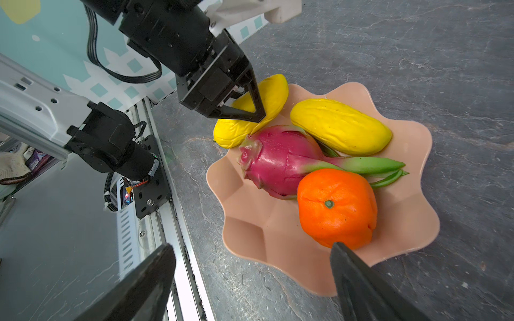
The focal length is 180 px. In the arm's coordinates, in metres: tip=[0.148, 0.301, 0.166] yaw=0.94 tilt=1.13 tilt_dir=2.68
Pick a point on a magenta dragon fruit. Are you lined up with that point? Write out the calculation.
Magenta dragon fruit: pixel (281, 153)
Going straight down, the gripper lands at: (285, 273)
Gap right in the picture ≈ 0.014 m (measured parallel to the ground, though from here the point appears left of the landing spot)
Gap up in the picture ≈ 0.105 m
Picture right, in the arm's axes = (cos(yaw), sin(yaw)) = (cos(0.94), sin(0.94)) = (0.590, 0.808)
Picture up, in the arm's axes = (-sin(yaw), cos(yaw)) = (-0.808, 0.590)
Move = gap right * picture right + gap up * picture up = 0.014 * (0.590, 0.808) + 0.105 * (-0.808, 0.590) = (-0.077, 0.073) m
Goal = tip + move = (0.148, 0.301) + (-0.077, 0.073) = (0.071, 0.374) m
Distance to move = sqrt((-0.077)^2 + 0.073^2) = 0.106 m
Lined up (within 0.02 m)? 0.106 >= 0.02, so no
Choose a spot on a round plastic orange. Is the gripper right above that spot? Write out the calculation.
Round plastic orange: pixel (336, 196)
Going straight down, the gripper lands at: (285, 273)
Gap right in the picture ≈ 0.057 m
Gap up in the picture ≈ 0.047 m
Picture right, in the arm's axes = (cos(yaw), sin(yaw)) = (cos(0.94), sin(0.94)) = (0.590, 0.808)
Picture up, in the arm's axes = (-sin(yaw), cos(yaw)) = (-0.808, 0.590)
Move = gap right * picture right + gap up * picture up = 0.057 * (0.590, 0.808) + 0.047 * (-0.808, 0.590) = (-0.004, 0.074) m
Goal = tip + move = (0.148, 0.301) + (-0.004, 0.074) = (0.144, 0.375) m
Distance to move = sqrt((-0.004)^2 + 0.074^2) = 0.074 m
Lined up (within 0.02 m)? 0.074 >= 0.02, so no
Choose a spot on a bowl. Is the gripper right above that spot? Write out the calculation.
Bowl: pixel (265, 236)
Going straight down, the gripper lands at: (285, 273)
Gap right in the picture ≈ -0.024 m
Gap up in the picture ≈ 0.037 m
Picture right, in the arm's axes = (cos(yaw), sin(yaw)) = (cos(0.94), sin(0.94)) = (0.590, 0.808)
Picture up, in the arm's axes = (-sin(yaw), cos(yaw)) = (-0.808, 0.590)
Move = gap right * picture right + gap up * picture up = -0.024 * (0.590, 0.808) + 0.037 * (-0.808, 0.590) = (-0.044, 0.002) m
Goal = tip + move = (0.148, 0.301) + (-0.044, 0.002) = (0.104, 0.303) m
Distance to move = sqrt((-0.044)^2 + 0.002^2) = 0.044 m
Lined up (within 0.02 m)? 0.044 >= 0.02, so no
